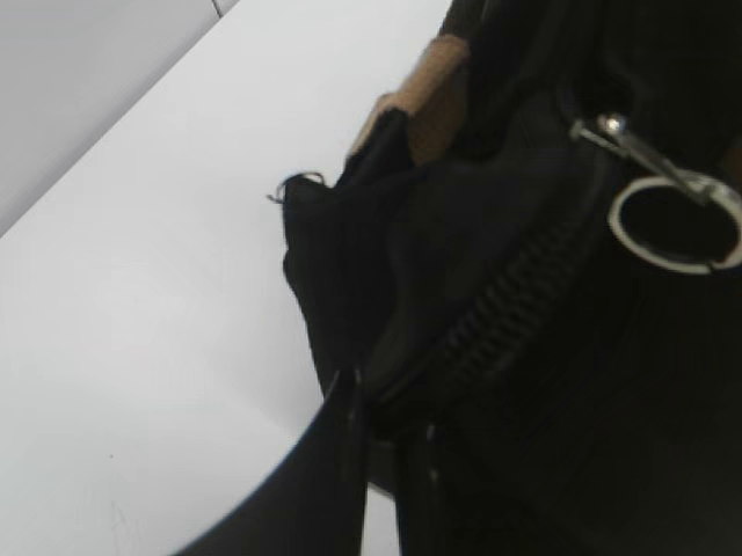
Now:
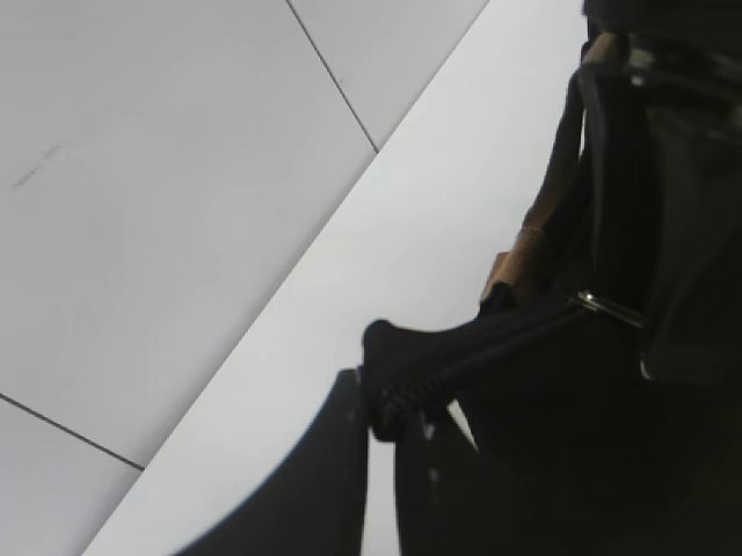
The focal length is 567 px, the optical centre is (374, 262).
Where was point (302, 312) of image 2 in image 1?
[78, 206]
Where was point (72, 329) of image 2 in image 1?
out of view
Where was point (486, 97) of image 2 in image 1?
out of view
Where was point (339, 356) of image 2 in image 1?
[124, 264]
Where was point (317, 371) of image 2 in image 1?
[92, 282]
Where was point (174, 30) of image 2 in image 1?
out of view
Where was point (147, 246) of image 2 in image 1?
out of view
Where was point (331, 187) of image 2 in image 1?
[131, 46]
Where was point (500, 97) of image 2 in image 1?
out of view
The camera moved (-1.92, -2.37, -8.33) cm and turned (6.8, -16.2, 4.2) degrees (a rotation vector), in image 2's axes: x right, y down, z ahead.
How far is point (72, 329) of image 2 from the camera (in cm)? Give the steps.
In image 1: out of view, so can't triangulate
Estimated depth ≈ 42.9 cm
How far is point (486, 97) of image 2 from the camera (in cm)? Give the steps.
In image 1: out of view, so can't triangulate
Estimated depth ≈ 56.8 cm
